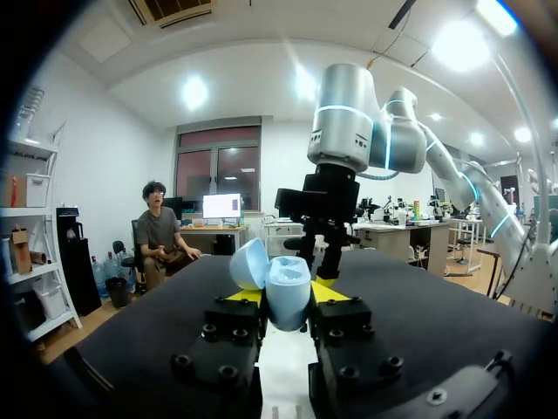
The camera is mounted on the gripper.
Of the spot at pixel (225, 150) and the spot at pixel (400, 203), which one is farther from the camera? The spot at pixel (225, 150)
Find the distance between the spot at pixel (391, 346) and the spot at pixel (282, 333). 0.14 m
the depth at the spot at pixel (259, 182)? 2.78 m
